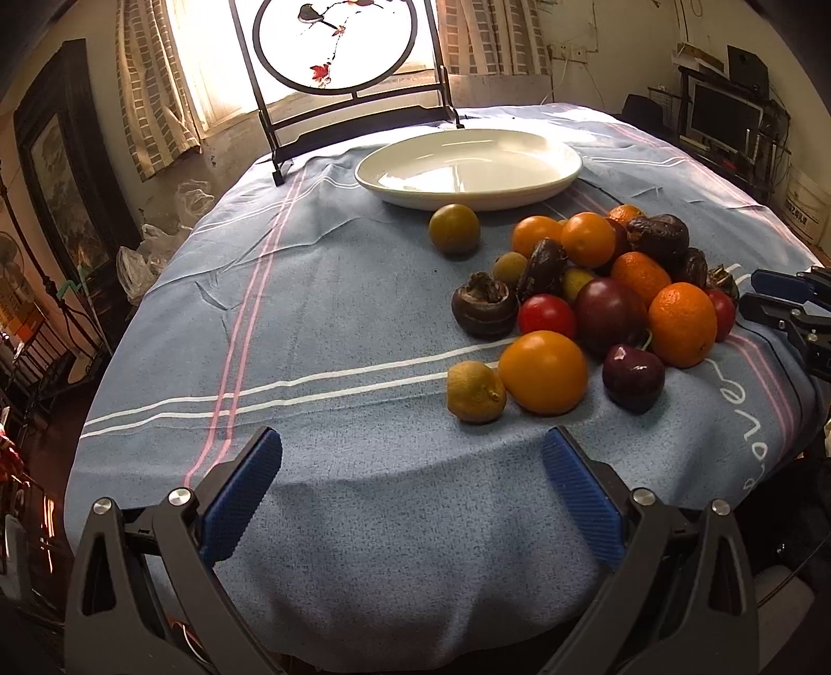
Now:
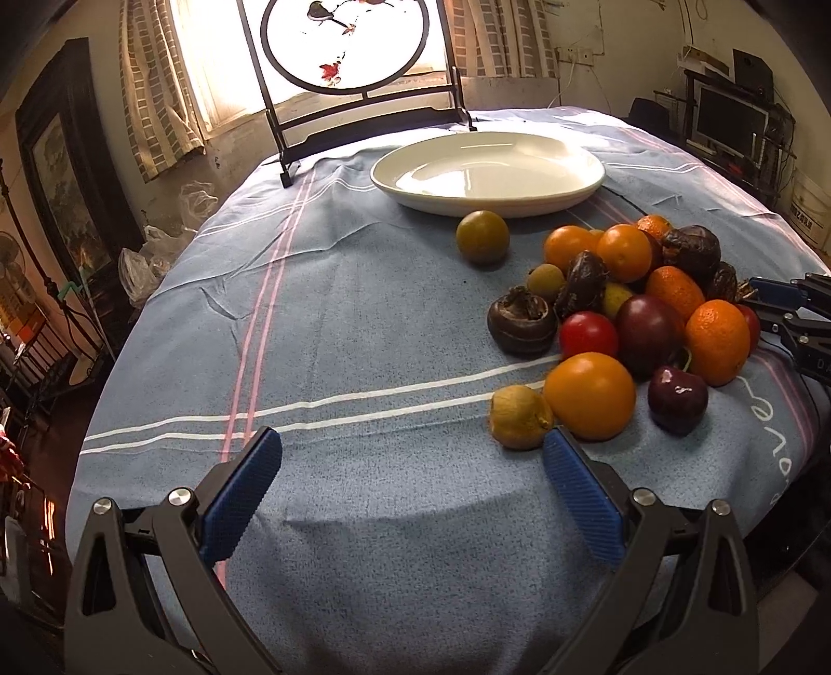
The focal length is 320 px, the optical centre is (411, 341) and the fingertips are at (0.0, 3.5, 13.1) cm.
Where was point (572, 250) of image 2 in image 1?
[537, 238]
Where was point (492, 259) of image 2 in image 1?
[463, 250]
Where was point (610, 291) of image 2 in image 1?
[572, 276]
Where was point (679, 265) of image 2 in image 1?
[643, 250]
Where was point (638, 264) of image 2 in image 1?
[600, 249]
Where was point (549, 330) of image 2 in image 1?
[508, 313]
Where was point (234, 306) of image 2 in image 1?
[225, 298]
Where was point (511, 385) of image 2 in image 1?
[466, 361]
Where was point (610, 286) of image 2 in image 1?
[572, 272]
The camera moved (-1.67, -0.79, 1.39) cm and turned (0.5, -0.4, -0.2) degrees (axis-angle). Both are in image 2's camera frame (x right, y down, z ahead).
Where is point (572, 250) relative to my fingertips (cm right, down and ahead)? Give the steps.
Match in image 1: (537, 238)
Lens distortion: too large to triangulate
Depth ≈ 17.2 cm
Right of the camera ≈ 9.8 cm
Down from the camera ≈ -5.6 cm
Offset = (right, down, depth) - fingertips = (9.8, -5.6, 17.2) - (0.0, 3.5, 13.1) = (9.8, -9.1, 4.1) cm
Would closing now pinch that exact spot? no
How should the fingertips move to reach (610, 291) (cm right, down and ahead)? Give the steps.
Match in image 1: (572, 276)
Lens distortion: too large to triangulate
Depth ≈ 15.5 cm
Right of the camera ≈ 11.3 cm
Down from the camera ≈ -2.8 cm
Offset = (right, down, depth) - fingertips = (11.3, -2.8, 15.5) - (0.0, 3.5, 13.1) = (11.3, -6.3, 2.4) cm
Would closing now pinch that exact spot? no
